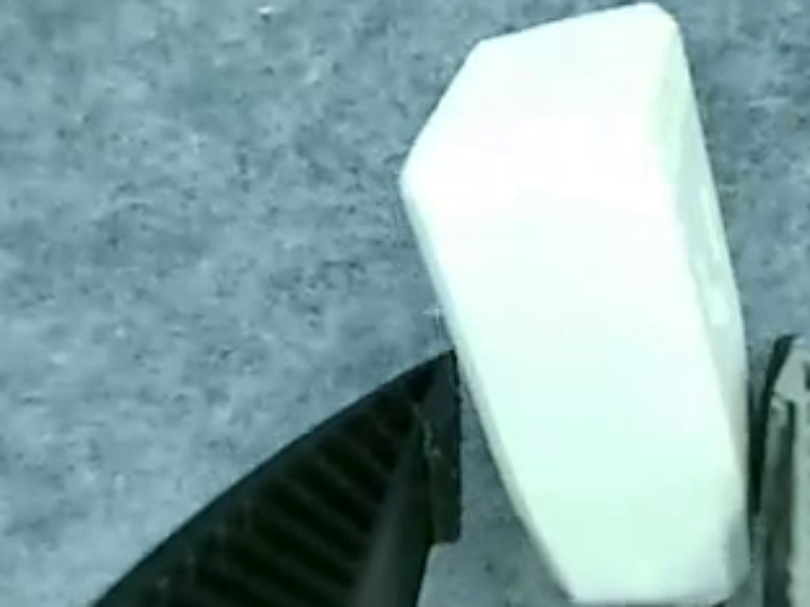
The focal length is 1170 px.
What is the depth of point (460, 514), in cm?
13.3
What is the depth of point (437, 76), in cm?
11.7
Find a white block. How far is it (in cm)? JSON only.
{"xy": [559, 193], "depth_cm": 9.5}
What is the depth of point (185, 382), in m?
0.128
